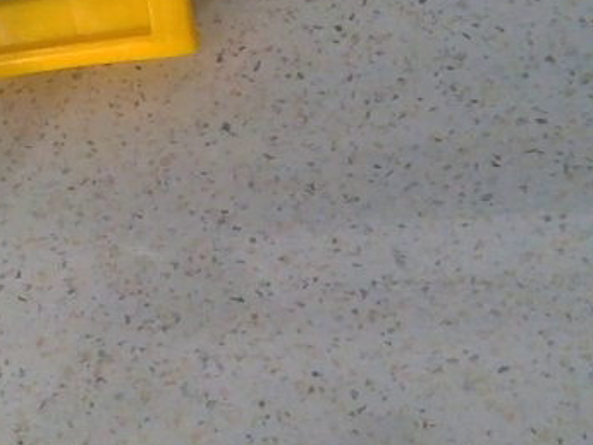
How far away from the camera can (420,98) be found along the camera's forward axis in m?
0.259

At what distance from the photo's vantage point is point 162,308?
0.245 m

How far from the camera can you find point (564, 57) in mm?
258

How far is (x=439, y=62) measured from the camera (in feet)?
0.861

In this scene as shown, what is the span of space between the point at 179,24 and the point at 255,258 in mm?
88

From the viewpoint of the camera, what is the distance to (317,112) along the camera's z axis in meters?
0.262

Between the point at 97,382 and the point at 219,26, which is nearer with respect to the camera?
the point at 97,382

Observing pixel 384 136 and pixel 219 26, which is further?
pixel 219 26

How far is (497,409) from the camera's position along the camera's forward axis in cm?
22.4

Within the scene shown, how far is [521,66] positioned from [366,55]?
0.182 ft

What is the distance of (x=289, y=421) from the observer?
229 mm

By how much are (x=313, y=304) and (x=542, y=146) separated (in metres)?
0.097

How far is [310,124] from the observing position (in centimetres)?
26.1

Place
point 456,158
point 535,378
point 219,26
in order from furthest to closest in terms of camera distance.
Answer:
point 219,26 → point 456,158 → point 535,378

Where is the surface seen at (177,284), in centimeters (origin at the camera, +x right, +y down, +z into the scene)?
(-4.4, 2.3, 24.7)

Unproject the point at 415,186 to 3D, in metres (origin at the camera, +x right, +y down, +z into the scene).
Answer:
(0.041, -0.013, 0.249)

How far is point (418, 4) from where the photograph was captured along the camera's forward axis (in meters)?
0.271

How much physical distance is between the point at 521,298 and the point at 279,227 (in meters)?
0.085

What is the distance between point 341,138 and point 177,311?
0.292 feet

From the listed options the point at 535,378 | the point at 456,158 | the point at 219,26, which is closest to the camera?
the point at 535,378

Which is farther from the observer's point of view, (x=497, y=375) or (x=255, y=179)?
(x=255, y=179)

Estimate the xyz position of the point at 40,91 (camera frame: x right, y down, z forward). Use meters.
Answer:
(-0.110, -0.056, 0.278)

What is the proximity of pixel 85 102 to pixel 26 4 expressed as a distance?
0.049m
